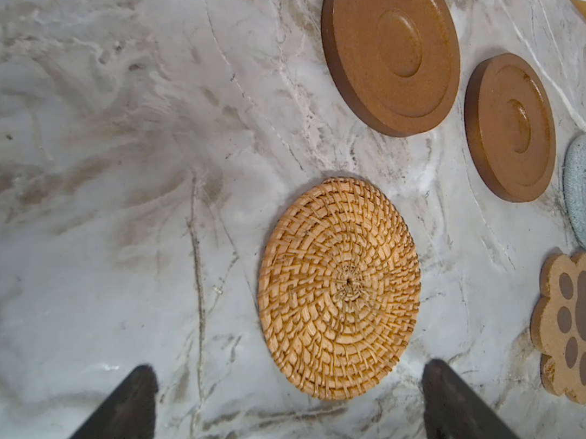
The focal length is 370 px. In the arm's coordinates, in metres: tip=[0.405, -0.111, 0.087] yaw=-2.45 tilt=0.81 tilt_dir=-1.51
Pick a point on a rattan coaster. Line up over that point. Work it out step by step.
Rattan coaster: pixel (339, 279)
Where the gripper would land: (199, 324)
Offset right in the picture ≈ 0.071 m
Offset up in the picture ≈ 0.014 m
Picture right, in the arm's axes = (cos(yaw), sin(yaw)) = (cos(-2.45), sin(-2.45)) = (-0.770, -0.638)
Picture up, in the arm's axes = (-sin(yaw), cos(yaw)) = (0.638, -0.770)
Move = offset right * picture right + offset up * picture up = 0.071 * (-0.770, -0.638) + 0.014 * (0.638, -0.770) = (-0.046, -0.056) m
New position = tip + move = (0.405, -0.111) + (-0.046, -0.056) = (0.359, -0.167) m
Distance to move = sqrt((-0.046)^2 + (-0.056)^2) = 0.072 m
Lined up to begin with (within 0.02 m)? 0.072 >= 0.02, so no
